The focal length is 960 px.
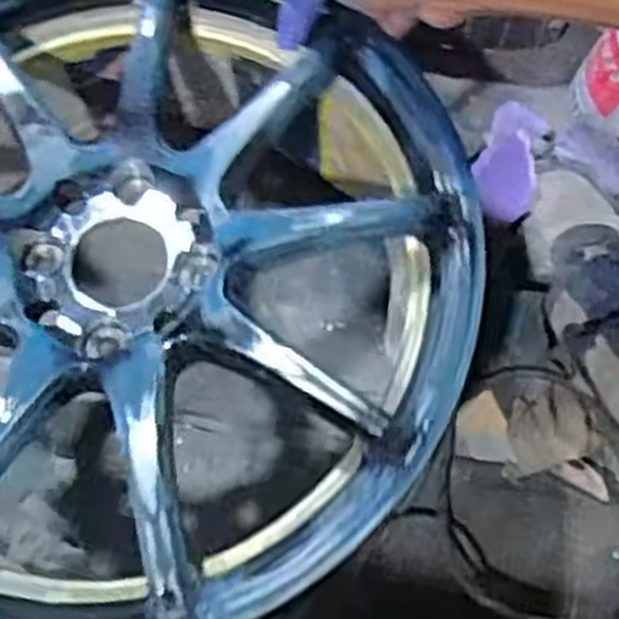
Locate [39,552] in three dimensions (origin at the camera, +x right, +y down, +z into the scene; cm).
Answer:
(-17.0, 14.9, 64.4)

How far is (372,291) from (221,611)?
314mm

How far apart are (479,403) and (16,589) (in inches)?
13.66

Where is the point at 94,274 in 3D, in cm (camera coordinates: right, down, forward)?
(-16.6, -2.9, 75.5)

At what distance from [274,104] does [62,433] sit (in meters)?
0.30

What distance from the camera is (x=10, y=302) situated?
57.2cm

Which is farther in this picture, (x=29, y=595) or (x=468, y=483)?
(x=468, y=483)

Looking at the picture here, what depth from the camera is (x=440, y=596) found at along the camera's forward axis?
2.231 ft

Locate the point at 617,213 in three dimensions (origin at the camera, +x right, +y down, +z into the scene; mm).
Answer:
(242, -76, 752)

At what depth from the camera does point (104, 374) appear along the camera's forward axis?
1.834 feet

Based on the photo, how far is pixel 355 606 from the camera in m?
0.68

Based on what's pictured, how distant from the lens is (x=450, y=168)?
22.66 inches

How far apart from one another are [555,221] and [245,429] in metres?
0.28

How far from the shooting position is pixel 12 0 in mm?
632

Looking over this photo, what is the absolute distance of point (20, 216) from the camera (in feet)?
1.94

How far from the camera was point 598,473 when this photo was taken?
27.98 inches

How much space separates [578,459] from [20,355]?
392 millimetres

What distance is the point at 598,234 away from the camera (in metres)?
0.73

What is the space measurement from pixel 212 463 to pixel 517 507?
0.715 feet
